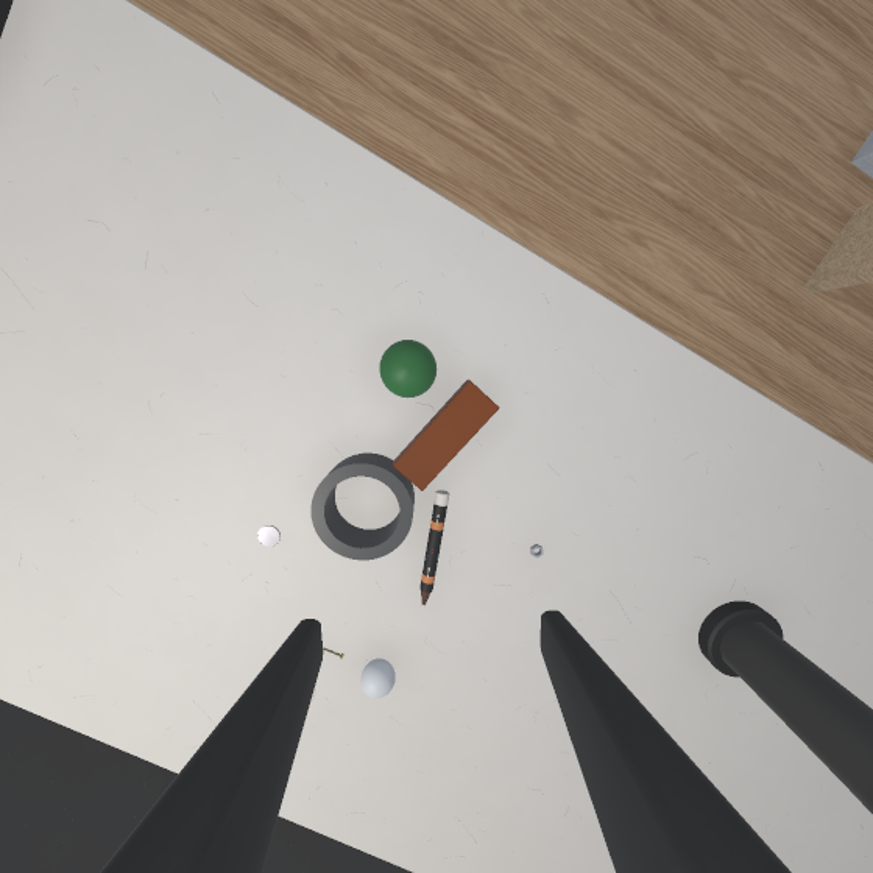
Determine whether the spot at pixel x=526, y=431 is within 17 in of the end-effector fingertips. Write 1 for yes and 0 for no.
1
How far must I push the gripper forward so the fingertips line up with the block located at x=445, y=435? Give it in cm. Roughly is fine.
29 cm ahead.
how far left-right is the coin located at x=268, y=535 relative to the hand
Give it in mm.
179 mm left or so.
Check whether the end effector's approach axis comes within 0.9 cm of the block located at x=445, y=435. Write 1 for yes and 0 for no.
0
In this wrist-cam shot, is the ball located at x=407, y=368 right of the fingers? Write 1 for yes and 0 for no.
0
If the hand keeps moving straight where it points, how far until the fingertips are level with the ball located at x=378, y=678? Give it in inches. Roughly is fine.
11 in.
